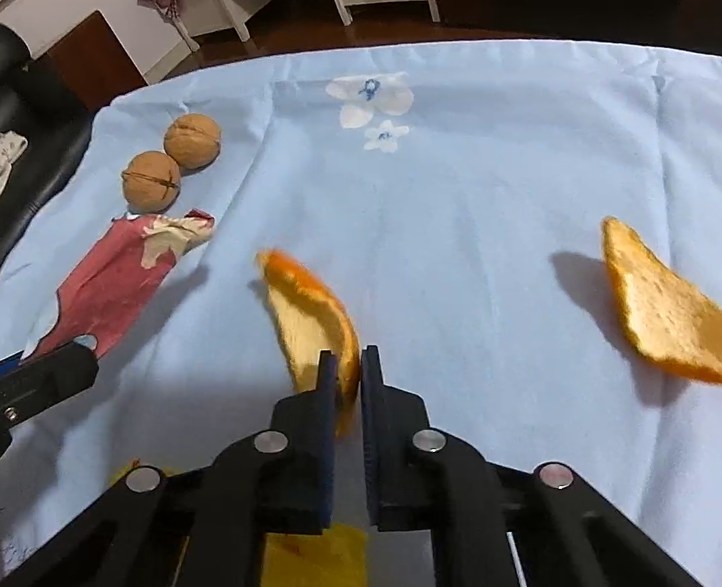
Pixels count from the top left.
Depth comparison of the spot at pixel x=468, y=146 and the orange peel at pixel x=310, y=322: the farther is the spot at pixel x=468, y=146.
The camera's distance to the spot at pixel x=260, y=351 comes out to 0.156 metres.
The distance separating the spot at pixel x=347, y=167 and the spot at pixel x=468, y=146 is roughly 0.058 metres.
